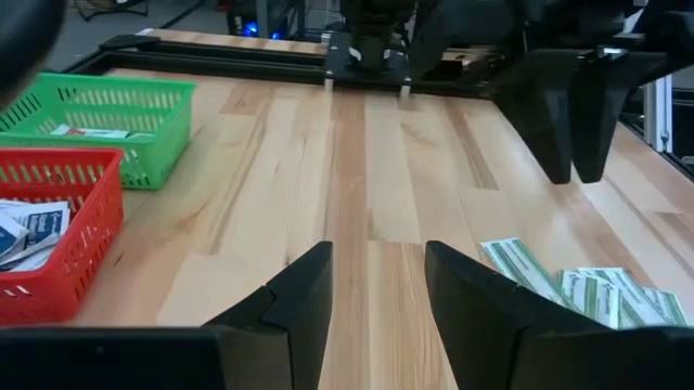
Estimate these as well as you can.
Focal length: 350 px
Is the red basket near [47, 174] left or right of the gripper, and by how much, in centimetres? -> 23.0 centimetres to the left
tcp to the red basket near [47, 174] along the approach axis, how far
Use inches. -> 5.7 inches
